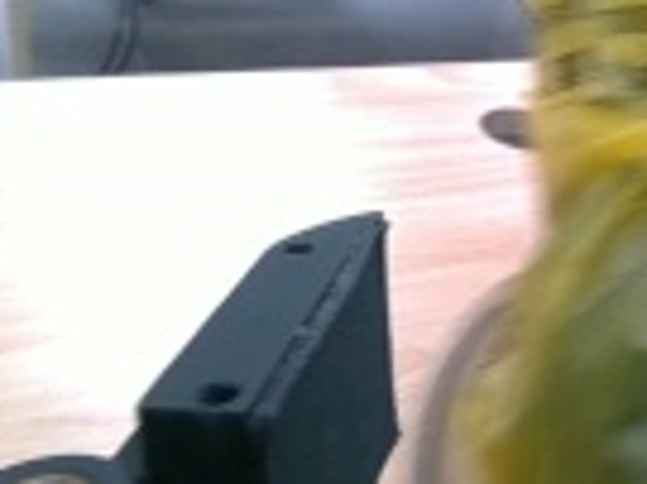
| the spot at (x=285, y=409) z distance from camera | 7.4 centimetres |
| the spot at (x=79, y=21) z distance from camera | 215.3 centimetres |
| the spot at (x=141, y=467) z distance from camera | 7.5 centimetres |
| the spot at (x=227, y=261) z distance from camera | 46.3 centimetres |
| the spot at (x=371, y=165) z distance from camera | 54.1 centimetres |
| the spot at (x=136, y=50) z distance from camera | 210.1 centimetres |
